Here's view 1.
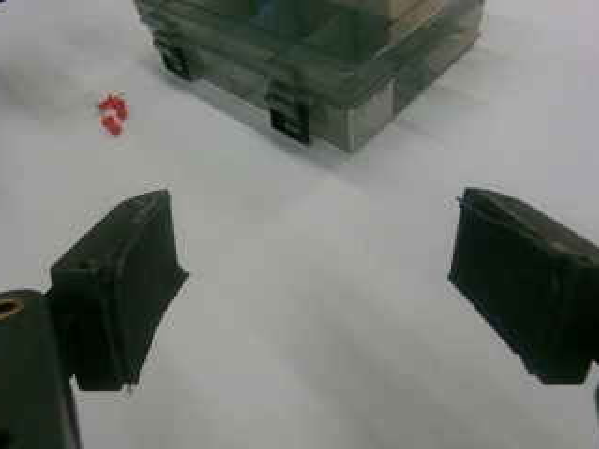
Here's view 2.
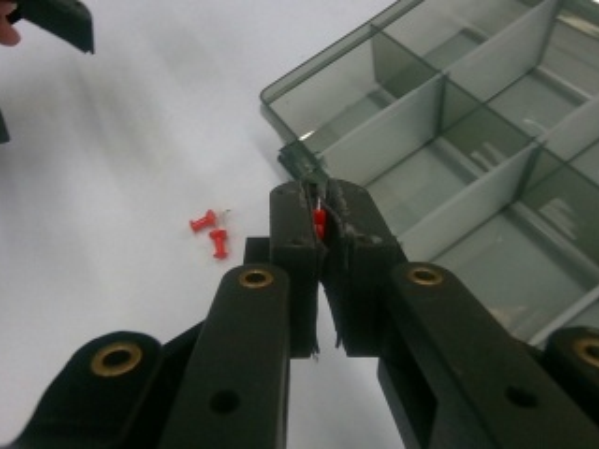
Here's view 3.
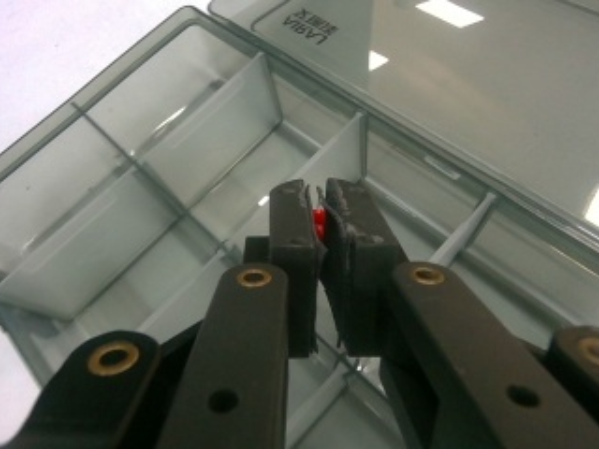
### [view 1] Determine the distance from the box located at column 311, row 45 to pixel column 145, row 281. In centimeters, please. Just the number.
16.2

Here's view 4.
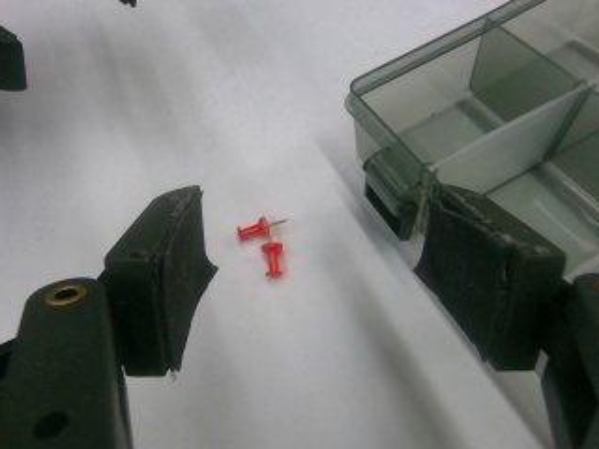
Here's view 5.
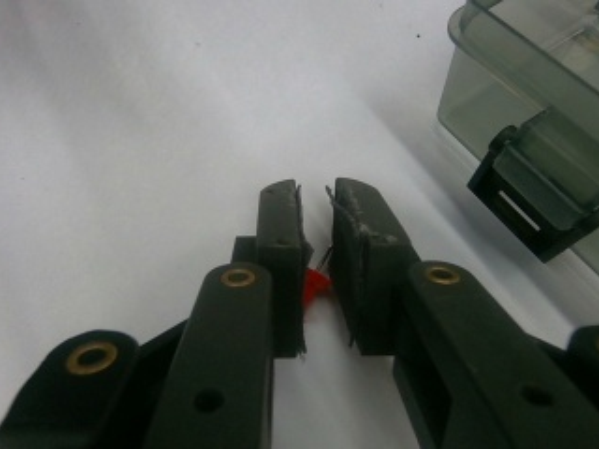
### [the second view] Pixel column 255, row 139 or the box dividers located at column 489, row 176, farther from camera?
pixel column 255, row 139

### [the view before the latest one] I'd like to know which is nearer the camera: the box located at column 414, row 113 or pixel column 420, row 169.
pixel column 420, row 169

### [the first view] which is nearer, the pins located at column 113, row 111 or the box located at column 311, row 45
box

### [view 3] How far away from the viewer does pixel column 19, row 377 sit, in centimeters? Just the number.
15.8

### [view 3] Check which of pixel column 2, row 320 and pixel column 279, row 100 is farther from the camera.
pixel column 279, row 100

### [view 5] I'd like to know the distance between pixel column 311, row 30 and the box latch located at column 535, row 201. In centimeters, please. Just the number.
9.6

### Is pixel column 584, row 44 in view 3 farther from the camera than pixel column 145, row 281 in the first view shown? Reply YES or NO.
YES

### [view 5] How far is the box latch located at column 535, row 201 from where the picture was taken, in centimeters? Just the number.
8.7

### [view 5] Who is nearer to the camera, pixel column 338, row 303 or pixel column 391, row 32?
pixel column 338, row 303

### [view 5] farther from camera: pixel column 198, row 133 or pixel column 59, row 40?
pixel column 59, row 40

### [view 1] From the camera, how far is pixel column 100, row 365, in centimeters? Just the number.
7.2

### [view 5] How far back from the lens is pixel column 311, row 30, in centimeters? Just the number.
14.3

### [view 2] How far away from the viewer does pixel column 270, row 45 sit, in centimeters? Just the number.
26.6

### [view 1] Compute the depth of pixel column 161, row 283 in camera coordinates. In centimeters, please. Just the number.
9.1

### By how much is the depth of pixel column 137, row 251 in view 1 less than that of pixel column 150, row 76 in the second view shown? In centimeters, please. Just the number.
20.4

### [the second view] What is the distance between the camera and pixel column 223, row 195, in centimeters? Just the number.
22.0

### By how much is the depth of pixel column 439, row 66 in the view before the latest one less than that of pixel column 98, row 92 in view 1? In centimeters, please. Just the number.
13.4

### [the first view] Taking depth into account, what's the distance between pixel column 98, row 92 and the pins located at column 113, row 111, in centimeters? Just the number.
3.4

